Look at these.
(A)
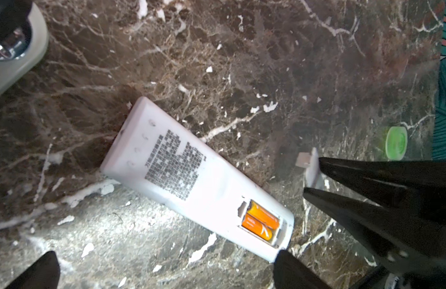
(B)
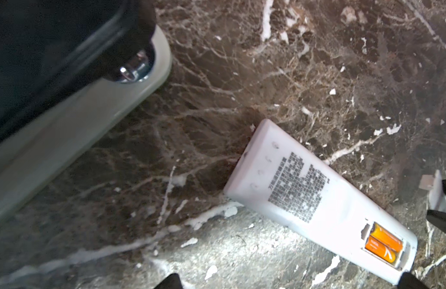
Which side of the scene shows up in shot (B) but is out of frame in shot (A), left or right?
Left
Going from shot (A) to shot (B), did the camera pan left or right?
Left
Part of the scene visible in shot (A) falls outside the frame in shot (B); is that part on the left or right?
Right
